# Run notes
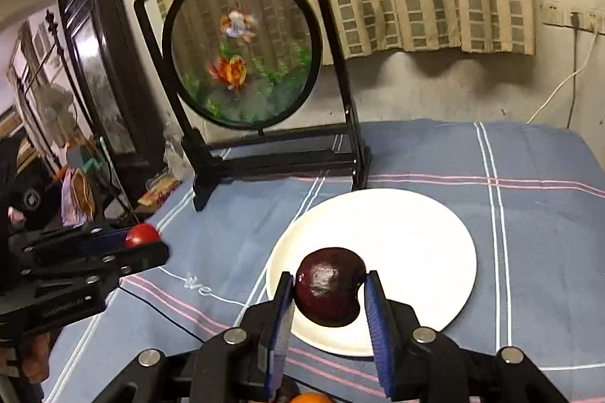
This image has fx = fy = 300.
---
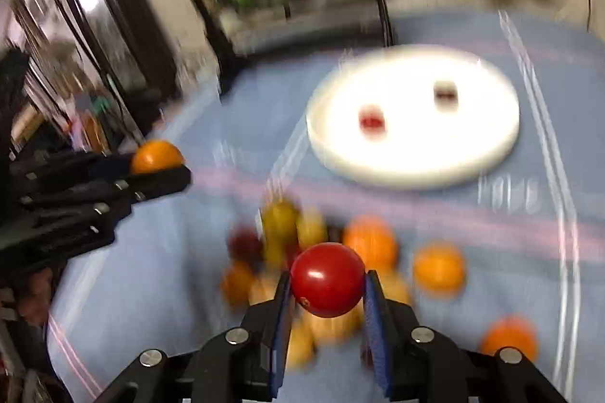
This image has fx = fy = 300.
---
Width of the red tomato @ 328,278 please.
30 mm
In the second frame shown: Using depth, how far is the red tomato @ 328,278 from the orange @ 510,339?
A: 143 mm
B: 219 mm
A
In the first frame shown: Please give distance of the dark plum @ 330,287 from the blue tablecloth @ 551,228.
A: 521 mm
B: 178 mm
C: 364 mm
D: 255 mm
C
